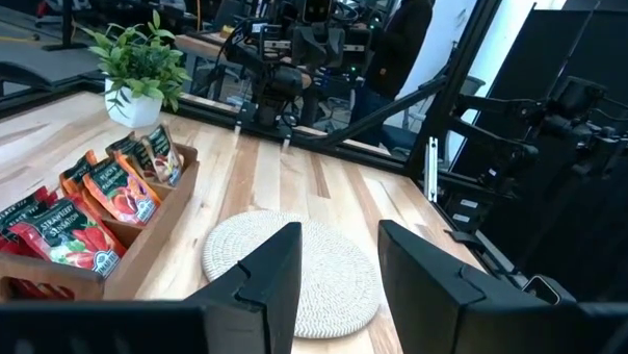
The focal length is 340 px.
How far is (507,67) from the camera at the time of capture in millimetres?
2327

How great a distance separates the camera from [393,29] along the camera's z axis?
171.3 cm

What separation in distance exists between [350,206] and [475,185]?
43.4 centimetres

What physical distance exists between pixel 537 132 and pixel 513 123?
7.9cm

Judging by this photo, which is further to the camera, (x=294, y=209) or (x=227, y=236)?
(x=294, y=209)

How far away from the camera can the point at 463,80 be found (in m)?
0.71

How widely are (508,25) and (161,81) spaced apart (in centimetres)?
269.4

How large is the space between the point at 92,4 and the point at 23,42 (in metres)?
0.79

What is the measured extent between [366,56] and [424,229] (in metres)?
0.31

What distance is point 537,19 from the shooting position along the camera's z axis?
2180 millimetres

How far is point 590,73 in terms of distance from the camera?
176.0 centimetres

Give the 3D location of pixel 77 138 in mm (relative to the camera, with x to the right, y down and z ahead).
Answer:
(-341, -55, 479)

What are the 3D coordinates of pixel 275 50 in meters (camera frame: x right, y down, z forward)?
(-0.063, -0.205, 0.546)

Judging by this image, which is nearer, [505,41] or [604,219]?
[604,219]

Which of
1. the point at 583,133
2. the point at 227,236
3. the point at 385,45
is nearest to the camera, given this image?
the point at 227,236

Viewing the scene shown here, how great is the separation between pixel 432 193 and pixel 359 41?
34.6 centimetres

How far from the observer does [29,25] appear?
3.80 metres

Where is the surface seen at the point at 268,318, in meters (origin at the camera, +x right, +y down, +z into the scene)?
(-0.008, 0.026, 0.061)

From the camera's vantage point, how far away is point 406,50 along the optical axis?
5.659 ft

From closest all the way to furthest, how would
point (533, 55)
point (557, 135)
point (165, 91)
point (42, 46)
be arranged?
point (165, 91) < point (557, 135) < point (533, 55) < point (42, 46)

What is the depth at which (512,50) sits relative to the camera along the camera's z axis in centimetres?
232.3

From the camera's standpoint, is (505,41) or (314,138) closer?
(314,138)

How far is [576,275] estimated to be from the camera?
1825 mm
